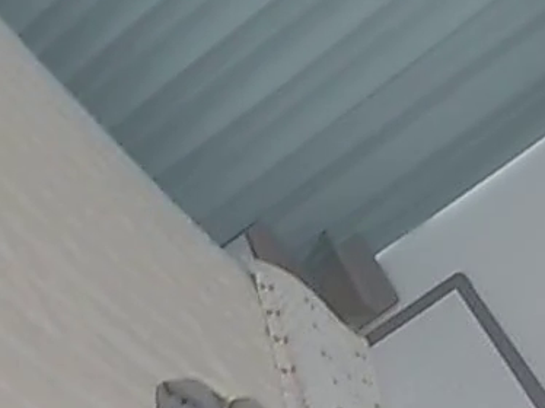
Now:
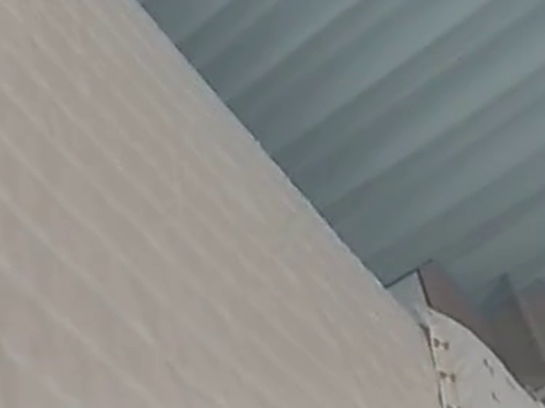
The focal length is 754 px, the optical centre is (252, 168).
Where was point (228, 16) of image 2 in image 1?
[61, 6]
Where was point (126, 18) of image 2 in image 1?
out of view
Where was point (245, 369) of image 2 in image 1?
[92, 287]
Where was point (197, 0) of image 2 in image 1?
out of view
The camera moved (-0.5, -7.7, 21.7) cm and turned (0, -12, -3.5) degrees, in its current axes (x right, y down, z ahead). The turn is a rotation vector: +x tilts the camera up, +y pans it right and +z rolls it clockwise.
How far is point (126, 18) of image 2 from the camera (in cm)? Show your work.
Same point in image 1: out of view, so can't triangulate
Depth: about 127.6 cm
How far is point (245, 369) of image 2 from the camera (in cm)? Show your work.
Same point in image 1: (92, 287)
Lens distortion: small
Corrected for the turn = (92, 287) rotated by (0, 12, 3.5) degrees = (245, 279)
Shift in y = 279 - 369 = -90 px
Pixels from centre = 279 - 168 = 111 px
Depth = (focal length * move down - pixels from centre * move ahead) / shift = (754 * (-7.7) - 111 * 21.7) / (-90) = (-5805.8 - 2408.7) / (-90) = -8214.5 / (-90) = 91.3 cm
